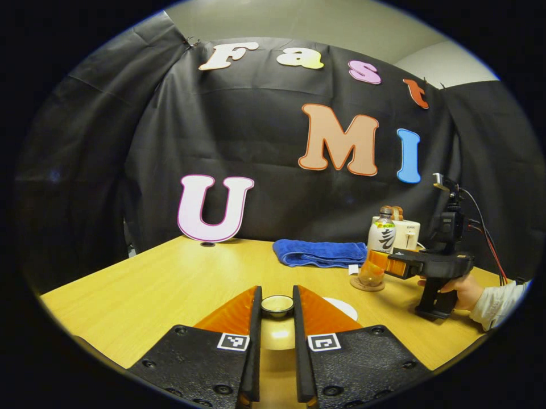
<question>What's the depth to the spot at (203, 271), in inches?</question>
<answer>14.5 in</answer>
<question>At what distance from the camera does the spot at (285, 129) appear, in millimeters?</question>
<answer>676 mm</answer>
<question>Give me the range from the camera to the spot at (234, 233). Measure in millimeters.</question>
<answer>643 mm</answer>
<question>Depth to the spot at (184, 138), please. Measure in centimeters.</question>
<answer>67.1 cm</answer>
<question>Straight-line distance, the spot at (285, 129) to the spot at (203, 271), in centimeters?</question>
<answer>63.7 cm</answer>
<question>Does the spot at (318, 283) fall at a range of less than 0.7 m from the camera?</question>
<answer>Yes</answer>
